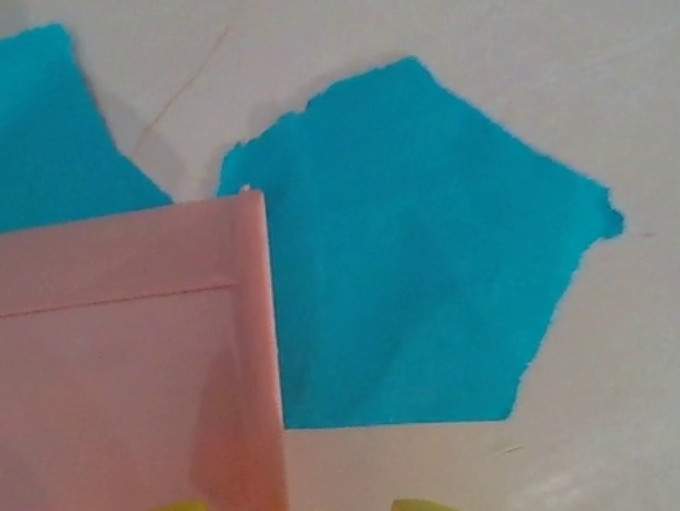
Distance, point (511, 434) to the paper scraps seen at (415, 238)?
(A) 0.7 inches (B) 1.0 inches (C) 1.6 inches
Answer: (C)
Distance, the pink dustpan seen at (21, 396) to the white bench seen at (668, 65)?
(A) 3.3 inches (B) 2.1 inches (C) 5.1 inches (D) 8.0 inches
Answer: (C)
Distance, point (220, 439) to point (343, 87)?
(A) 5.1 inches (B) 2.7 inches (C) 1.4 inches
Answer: (B)
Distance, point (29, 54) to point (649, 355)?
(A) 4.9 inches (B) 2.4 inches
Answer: (A)
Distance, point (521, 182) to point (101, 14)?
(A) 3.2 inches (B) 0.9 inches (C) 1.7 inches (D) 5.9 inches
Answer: (A)
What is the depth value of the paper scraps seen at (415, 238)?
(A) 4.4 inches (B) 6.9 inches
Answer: (A)
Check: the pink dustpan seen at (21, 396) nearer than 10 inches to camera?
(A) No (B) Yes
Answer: (B)
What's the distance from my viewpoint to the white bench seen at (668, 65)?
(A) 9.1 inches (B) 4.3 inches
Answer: (B)
